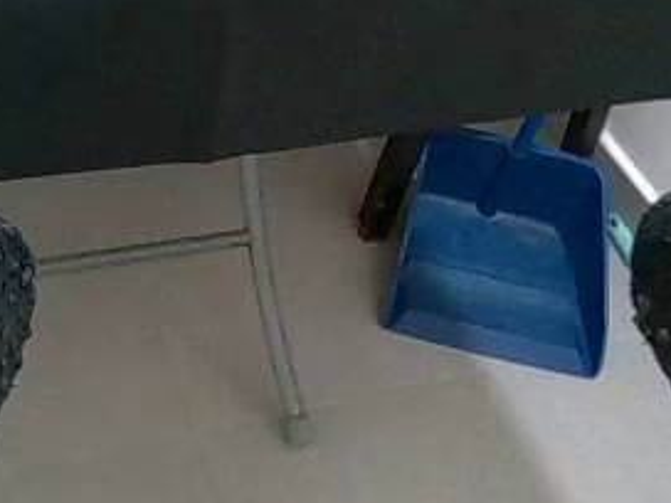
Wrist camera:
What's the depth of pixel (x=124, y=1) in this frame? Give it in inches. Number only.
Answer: 12.7
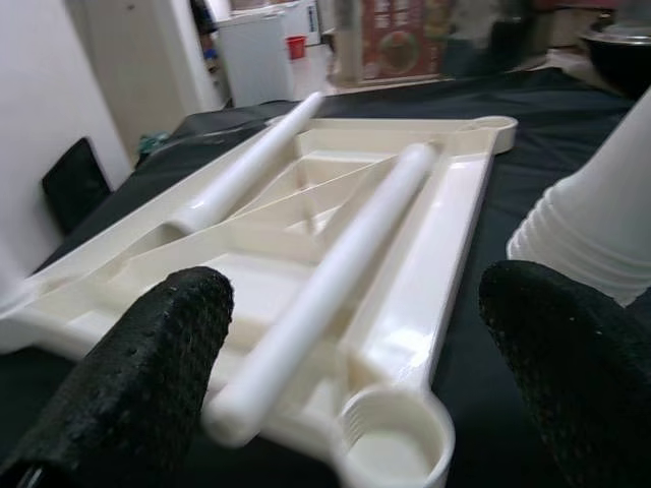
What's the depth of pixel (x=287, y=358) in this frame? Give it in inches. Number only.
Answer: 8.7
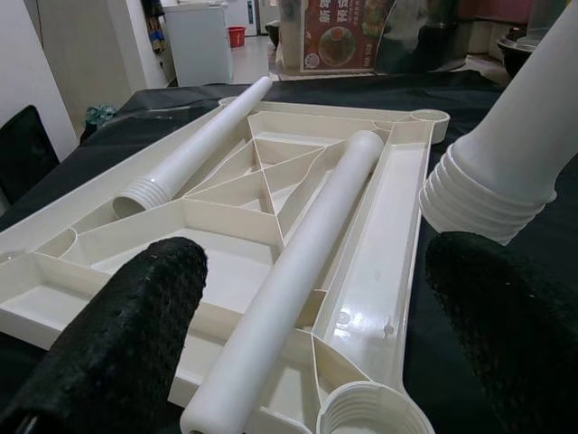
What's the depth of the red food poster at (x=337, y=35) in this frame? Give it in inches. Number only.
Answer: 35.7
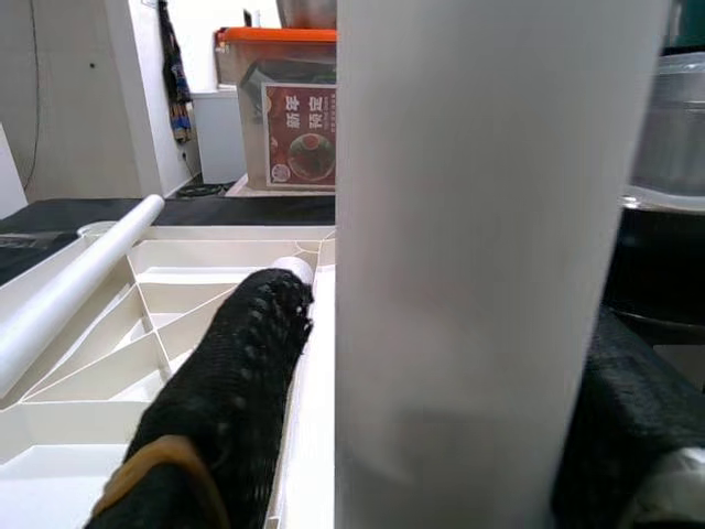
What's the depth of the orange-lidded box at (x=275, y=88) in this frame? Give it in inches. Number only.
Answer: 32.2
